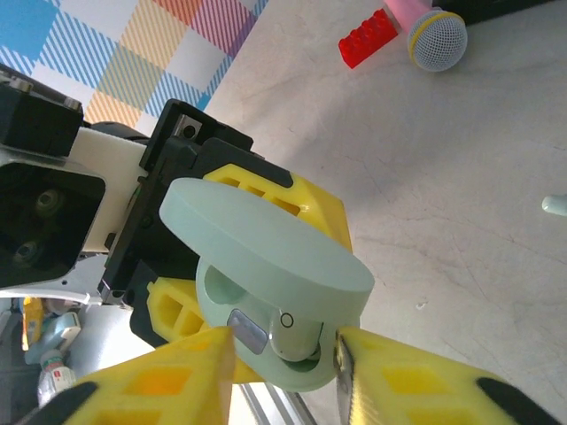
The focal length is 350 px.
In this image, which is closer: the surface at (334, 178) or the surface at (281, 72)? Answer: the surface at (334, 178)
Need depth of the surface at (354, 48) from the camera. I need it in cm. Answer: 41.1 cm
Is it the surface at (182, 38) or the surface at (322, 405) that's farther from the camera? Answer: the surface at (182, 38)
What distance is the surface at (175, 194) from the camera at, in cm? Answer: 8.2 cm
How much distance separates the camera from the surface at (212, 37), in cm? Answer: 63.8 cm
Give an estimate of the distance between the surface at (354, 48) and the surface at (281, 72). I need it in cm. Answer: 14.4 cm
